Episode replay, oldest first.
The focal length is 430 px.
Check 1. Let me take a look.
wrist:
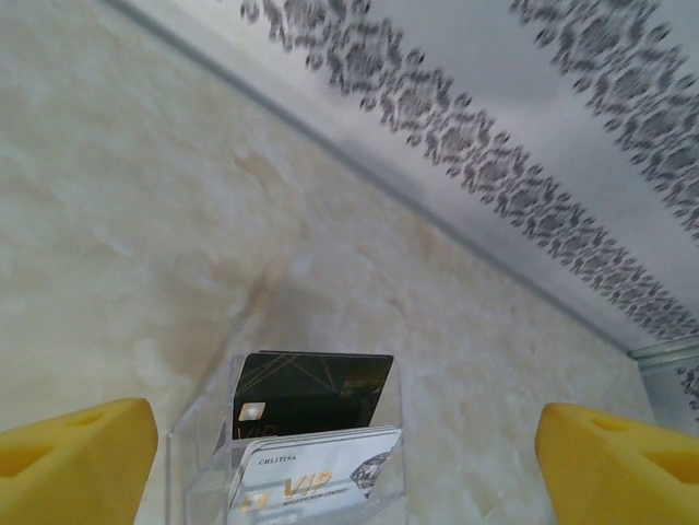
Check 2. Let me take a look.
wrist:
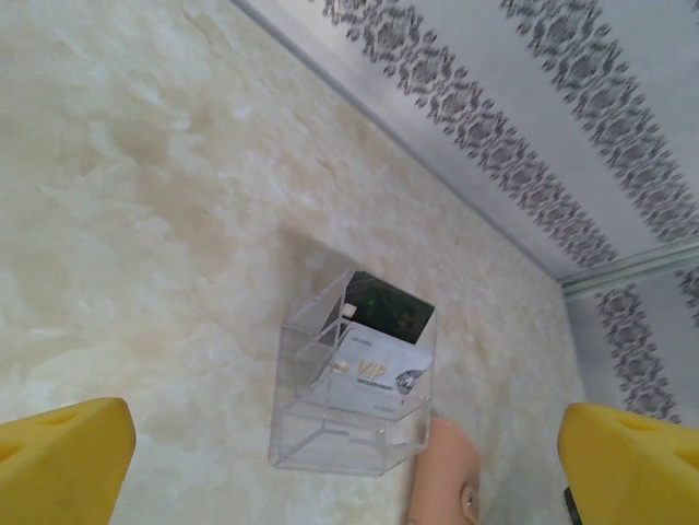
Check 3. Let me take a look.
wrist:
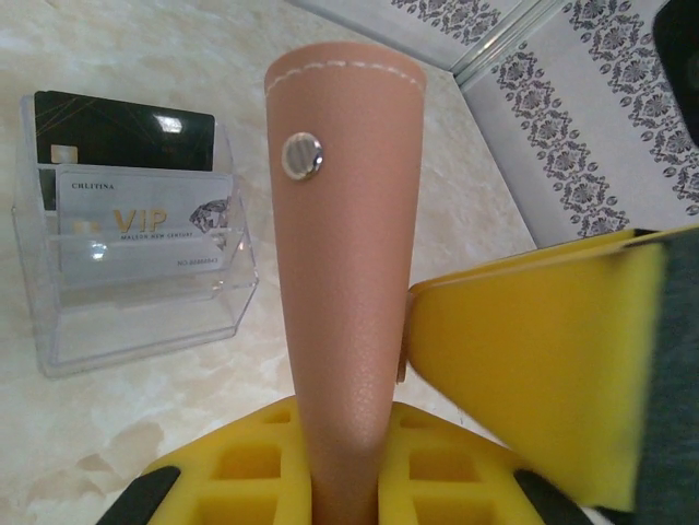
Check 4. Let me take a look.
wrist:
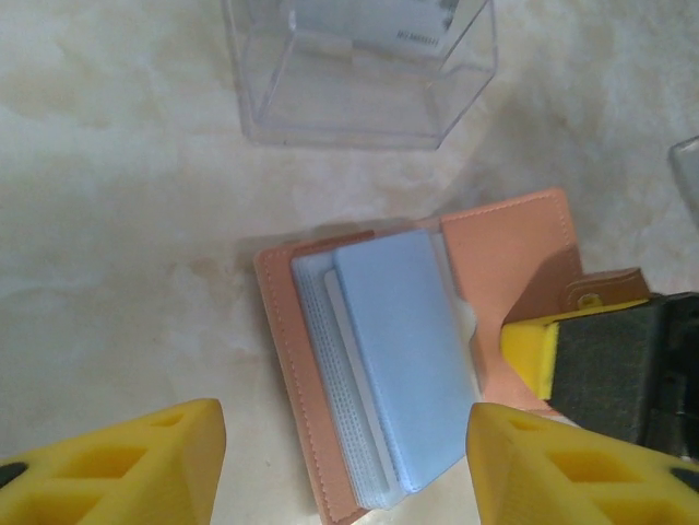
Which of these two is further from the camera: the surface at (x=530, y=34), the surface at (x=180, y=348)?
The surface at (x=530, y=34).
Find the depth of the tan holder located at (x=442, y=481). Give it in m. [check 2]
0.340 m.
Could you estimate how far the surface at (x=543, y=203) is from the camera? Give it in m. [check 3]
0.701 m.
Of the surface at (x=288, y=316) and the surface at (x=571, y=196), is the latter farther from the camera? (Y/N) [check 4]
Y.
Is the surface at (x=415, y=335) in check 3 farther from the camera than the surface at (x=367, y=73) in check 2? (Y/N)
N.
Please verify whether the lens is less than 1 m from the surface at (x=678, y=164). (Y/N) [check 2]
Y.
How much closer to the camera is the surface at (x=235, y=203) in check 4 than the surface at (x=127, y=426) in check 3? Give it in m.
0.054 m.
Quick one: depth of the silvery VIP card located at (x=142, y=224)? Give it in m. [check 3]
0.225 m.
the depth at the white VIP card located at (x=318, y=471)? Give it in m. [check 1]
0.198 m.
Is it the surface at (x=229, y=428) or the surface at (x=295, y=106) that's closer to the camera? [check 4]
The surface at (x=229, y=428).
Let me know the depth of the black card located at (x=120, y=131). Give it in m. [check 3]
0.219 m.
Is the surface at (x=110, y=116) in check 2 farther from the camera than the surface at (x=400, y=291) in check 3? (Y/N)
Y.
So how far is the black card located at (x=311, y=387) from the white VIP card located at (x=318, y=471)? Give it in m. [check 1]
0.038 m.
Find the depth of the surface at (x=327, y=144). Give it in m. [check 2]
0.427 m.
